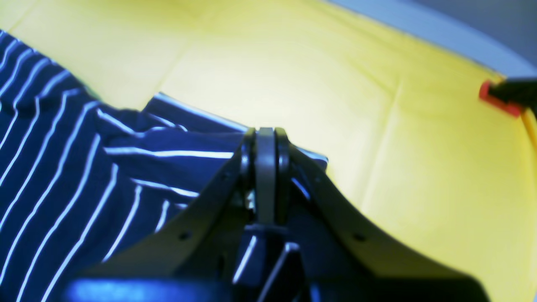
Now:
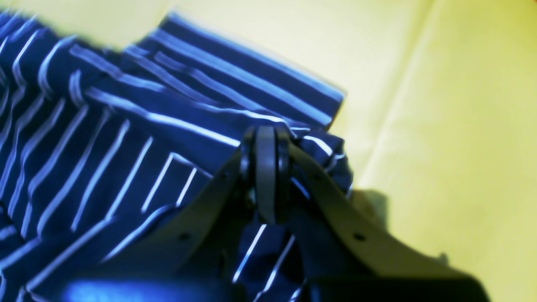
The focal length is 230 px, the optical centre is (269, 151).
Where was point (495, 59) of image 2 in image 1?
[434, 166]
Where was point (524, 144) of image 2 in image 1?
[471, 246]
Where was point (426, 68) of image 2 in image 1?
[380, 174]
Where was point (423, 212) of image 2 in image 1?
out of view
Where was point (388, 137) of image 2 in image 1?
hidden
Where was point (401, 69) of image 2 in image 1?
[358, 175]
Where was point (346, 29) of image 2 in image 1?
[308, 136]
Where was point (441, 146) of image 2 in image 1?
hidden
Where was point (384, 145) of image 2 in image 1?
hidden
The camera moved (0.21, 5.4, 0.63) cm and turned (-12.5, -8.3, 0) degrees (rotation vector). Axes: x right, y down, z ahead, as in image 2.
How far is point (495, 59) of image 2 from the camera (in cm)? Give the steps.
In image 1: (434, 166)
Lens distortion: small
Without the rotation = (434, 166) rotated by (12.5, 8.3, 0) degrees = (493, 114)
Disparity in y = 114 - 59 = 55 px
Pixels from centre = 114 - 151 = -37 px
Depth = (focal length · move down - pixels from centre · move ahead) / disparity = (230 · 5.4 - (-37) · 0.63) / 55 = (1242 - (-23.31)) / 55 = 1265.31 / 55 = 23.0 cm
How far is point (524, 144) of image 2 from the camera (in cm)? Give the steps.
In image 1: (471, 246)
Lens distortion: too large to triangulate
Depth ≈ 20.6 cm
